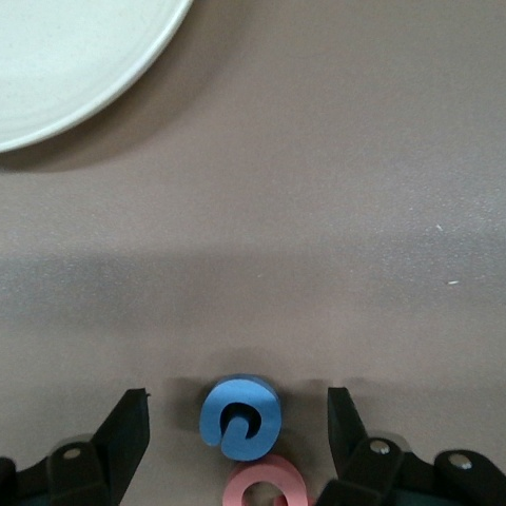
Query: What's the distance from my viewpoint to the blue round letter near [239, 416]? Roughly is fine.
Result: Somewhere near 159mm.
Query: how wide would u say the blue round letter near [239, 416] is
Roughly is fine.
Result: Looks like 31mm.
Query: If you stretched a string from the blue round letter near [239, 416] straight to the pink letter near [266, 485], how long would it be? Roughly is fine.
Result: It's about 32mm.
